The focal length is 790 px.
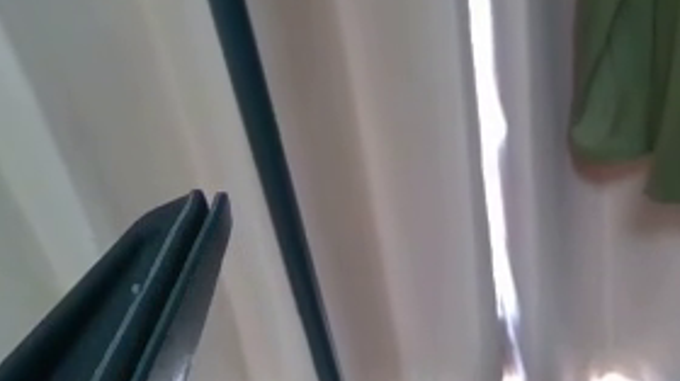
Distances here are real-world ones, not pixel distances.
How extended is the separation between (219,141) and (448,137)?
221 millimetres

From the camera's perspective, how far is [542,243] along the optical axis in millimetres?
810

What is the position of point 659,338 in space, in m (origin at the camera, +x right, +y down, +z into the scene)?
(0.382, 0.177, 0.909)

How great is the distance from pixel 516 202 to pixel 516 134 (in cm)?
8.0

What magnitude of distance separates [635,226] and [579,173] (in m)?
0.105

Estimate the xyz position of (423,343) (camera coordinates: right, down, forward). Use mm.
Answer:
(103, 185, 960)

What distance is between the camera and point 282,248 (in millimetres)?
619

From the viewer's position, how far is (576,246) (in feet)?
2.746

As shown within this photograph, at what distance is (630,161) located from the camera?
76.1cm

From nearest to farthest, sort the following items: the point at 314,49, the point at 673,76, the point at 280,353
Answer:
the point at 673,76 < the point at 314,49 < the point at 280,353

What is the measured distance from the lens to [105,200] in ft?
2.718

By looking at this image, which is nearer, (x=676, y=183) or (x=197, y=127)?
(x=676, y=183)

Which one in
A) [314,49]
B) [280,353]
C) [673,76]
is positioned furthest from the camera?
[280,353]

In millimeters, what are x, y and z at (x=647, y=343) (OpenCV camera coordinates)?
(373, 185, 924)

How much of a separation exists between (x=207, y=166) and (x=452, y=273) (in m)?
0.277

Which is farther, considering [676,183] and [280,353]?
[280,353]

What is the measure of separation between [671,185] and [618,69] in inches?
4.49

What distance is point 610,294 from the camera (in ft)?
2.938

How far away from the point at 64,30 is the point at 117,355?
663mm

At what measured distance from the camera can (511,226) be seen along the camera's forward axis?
31.67 inches

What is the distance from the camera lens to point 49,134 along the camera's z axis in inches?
30.41

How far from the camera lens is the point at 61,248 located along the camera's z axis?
0.899 m

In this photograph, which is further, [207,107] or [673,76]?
[207,107]
